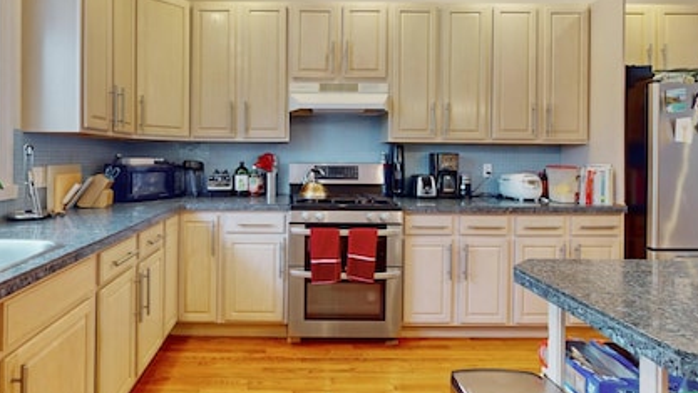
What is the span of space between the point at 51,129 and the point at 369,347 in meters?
2.23

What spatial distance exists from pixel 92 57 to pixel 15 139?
0.55 m

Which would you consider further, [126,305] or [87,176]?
[87,176]

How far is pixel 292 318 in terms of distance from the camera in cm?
278

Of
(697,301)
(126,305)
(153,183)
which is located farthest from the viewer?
(153,183)

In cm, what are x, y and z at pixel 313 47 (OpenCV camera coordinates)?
(-26, -107, 299)

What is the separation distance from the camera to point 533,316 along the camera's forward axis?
3077 millimetres

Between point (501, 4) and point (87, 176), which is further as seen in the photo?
point (501, 4)

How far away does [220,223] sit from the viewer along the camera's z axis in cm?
273

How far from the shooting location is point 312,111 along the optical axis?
121 inches

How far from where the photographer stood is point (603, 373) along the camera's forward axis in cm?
117

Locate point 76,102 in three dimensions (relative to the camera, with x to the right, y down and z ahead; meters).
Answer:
(-1.36, -0.46, 1.95)

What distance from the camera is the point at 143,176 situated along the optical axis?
2.68m

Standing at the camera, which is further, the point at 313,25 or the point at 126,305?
the point at 313,25

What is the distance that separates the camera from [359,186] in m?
3.35

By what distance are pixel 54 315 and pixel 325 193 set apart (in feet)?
6.91

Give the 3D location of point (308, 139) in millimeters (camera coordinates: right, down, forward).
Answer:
(-336, -457, 3358)

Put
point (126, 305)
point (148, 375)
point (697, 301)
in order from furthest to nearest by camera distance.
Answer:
point (148, 375)
point (126, 305)
point (697, 301)

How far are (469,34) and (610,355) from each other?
244cm

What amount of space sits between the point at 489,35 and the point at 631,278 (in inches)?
93.6

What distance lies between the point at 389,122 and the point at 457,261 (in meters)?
1.04

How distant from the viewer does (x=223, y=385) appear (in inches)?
90.2

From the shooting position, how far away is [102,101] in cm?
216
